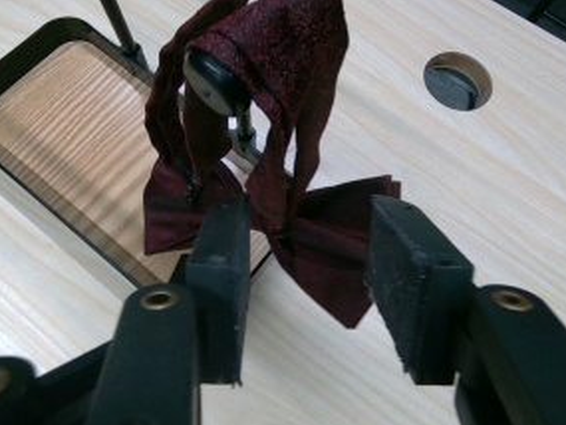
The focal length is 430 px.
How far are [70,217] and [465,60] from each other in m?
0.293

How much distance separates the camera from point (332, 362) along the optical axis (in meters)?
0.239

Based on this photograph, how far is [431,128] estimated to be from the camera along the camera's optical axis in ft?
0.964

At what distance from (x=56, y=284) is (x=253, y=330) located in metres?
0.115

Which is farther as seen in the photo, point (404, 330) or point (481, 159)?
point (481, 159)

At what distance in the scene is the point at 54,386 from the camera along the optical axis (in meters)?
0.063

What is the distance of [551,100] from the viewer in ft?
1.012

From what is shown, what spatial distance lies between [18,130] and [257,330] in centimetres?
18.9

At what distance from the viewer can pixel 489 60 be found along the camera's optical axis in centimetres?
31.6

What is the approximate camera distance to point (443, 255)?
3.04 inches

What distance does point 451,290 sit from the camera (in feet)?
0.245

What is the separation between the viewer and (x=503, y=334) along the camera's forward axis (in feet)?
0.207

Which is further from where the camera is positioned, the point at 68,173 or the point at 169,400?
the point at 68,173

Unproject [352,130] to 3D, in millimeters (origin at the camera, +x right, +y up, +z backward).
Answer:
(46, 55, -289)

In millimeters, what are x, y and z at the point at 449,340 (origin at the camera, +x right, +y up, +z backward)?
(30, -23, -78)

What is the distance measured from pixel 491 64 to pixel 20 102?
0.323 m

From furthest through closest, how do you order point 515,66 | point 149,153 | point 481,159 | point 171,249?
point 515,66, point 481,159, point 149,153, point 171,249
